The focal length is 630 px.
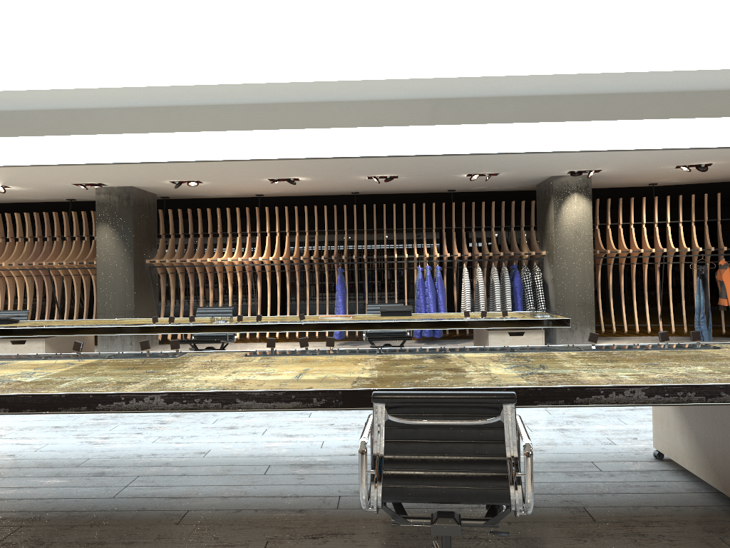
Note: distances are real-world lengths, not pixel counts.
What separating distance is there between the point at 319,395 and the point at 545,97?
3.86m

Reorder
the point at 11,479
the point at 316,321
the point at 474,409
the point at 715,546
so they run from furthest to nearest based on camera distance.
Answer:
the point at 316,321
the point at 11,479
the point at 715,546
the point at 474,409

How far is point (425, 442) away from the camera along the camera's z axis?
2.17 m

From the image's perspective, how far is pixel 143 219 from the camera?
36.2 ft

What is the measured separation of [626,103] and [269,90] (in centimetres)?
307

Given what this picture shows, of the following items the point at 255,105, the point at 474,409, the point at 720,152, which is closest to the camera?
the point at 474,409

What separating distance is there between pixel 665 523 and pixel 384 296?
1549 centimetres

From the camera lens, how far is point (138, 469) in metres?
4.12

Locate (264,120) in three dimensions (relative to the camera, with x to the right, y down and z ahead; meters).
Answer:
(-0.89, -1.26, 5.59)

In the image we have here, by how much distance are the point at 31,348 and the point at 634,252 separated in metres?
9.63

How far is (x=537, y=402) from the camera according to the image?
8.93 feet

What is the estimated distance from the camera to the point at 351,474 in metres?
3.93

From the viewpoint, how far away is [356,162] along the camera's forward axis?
8733mm

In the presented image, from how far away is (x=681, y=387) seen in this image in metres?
2.70

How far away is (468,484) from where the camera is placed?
2143 mm

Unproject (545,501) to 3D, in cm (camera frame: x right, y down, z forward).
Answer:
(97, 129, 341)

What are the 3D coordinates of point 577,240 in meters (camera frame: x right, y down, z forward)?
(3.47, -0.38, 10.34)

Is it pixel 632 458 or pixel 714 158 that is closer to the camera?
pixel 632 458

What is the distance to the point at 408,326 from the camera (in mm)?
6790

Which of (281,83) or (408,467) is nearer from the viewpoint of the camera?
(408,467)

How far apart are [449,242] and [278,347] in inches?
338

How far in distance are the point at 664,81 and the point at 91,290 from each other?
1703cm

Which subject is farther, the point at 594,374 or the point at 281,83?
the point at 281,83
